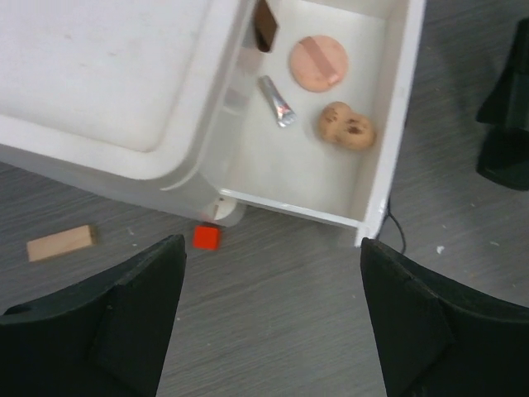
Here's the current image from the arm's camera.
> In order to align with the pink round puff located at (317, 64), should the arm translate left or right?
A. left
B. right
B
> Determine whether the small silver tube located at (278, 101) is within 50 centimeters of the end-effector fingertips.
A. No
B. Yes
B
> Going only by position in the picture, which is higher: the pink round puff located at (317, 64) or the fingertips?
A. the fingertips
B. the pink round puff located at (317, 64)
B
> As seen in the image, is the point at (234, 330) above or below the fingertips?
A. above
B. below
B
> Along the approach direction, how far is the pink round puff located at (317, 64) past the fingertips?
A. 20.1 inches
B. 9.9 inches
B
